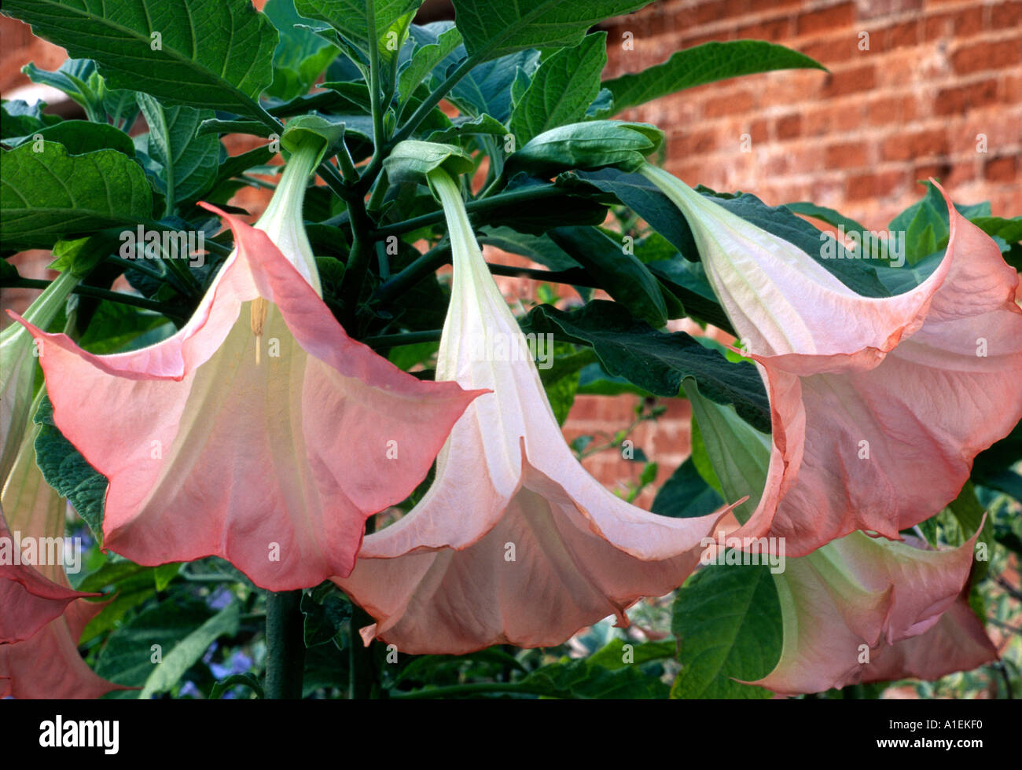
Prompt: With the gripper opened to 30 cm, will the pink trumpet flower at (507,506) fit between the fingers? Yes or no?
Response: Yes

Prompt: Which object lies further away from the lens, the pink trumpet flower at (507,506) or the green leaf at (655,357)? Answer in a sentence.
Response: Of the pink trumpet flower at (507,506) and the green leaf at (655,357), the more distant from the viewpoint is the green leaf.

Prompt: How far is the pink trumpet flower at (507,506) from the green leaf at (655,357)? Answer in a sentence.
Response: Taking depth into account, the pink trumpet flower at (507,506) and the green leaf at (655,357) are 15.8 cm apart.

